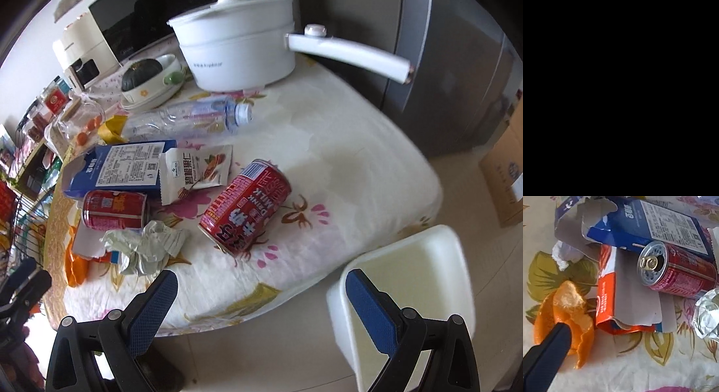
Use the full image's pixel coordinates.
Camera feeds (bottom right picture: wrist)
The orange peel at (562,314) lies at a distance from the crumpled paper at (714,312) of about 0.161 meters.
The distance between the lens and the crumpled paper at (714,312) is 0.190 meters.
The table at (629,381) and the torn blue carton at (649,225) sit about 0.178 meters from each other.
